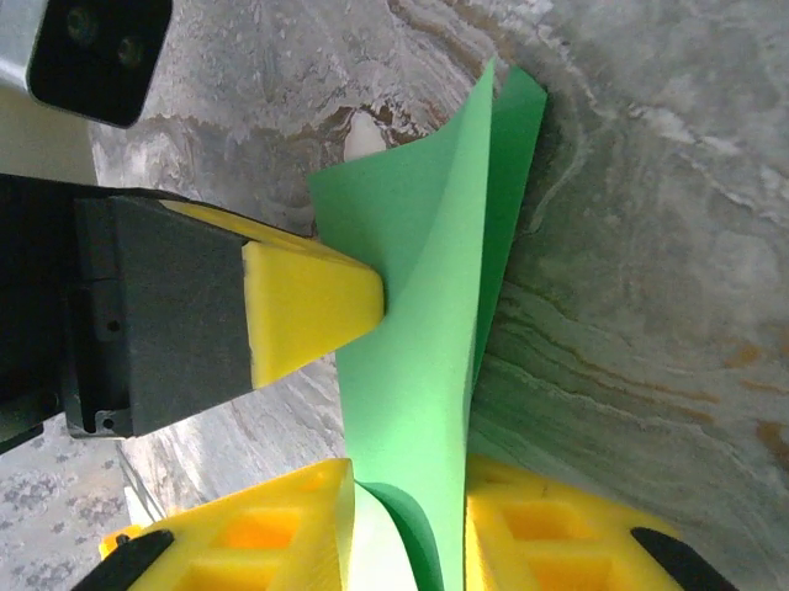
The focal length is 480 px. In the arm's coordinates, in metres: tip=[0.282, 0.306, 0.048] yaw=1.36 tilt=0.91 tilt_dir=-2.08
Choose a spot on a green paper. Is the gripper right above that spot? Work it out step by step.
Green paper: pixel (403, 209)
Where the gripper would land: (503, 427)
Gap right in the picture ≈ -0.030 m
Gap up in the picture ≈ 0.050 m
Picture right, in the arm's axes = (cos(yaw), sin(yaw)) = (cos(1.36), sin(1.36)) = (0.209, 0.978)
Picture up, in the arm's axes = (-sin(yaw), cos(yaw)) = (-0.978, 0.209)
Move = gap right * picture right + gap up * picture up = -0.030 * (0.209, 0.978) + 0.050 * (-0.978, 0.209) = (-0.055, -0.019) m
Target = tip + move = (0.282, 0.306) + (-0.055, -0.019) = (0.227, 0.287) m
Distance to move = sqrt((-0.055)^2 + (-0.019)^2) = 0.058 m
Lined up (within 0.02 m)? 0.058 >= 0.02, so no
